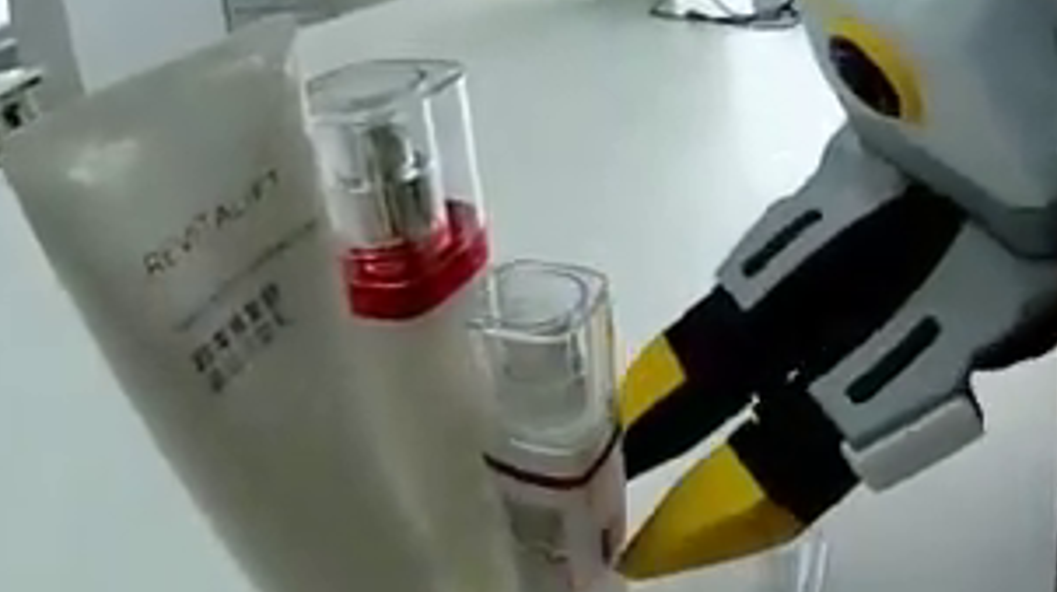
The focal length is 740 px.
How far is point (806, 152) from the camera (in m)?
0.54
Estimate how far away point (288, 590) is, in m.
0.14
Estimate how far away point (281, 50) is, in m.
0.12
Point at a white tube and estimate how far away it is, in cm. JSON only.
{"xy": [169, 201], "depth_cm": 9.9}
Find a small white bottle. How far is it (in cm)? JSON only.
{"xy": [544, 327], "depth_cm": 15.3}
